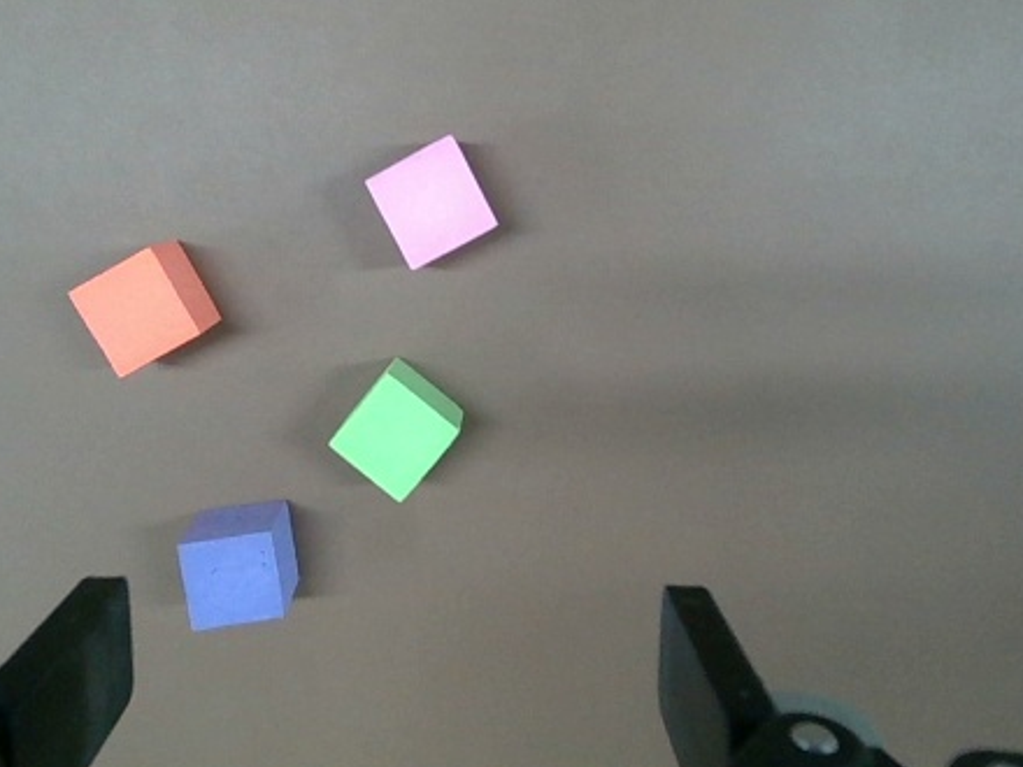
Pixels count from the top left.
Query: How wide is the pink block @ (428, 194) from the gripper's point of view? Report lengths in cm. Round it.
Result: 6 cm
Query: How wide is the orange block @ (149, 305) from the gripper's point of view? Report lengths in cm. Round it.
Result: 7 cm
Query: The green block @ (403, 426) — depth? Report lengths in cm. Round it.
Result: 57 cm
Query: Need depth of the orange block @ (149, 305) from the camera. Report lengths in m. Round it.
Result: 0.56 m
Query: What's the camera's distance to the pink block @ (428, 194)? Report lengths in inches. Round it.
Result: 21 in
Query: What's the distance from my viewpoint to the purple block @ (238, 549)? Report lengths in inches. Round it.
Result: 23 in
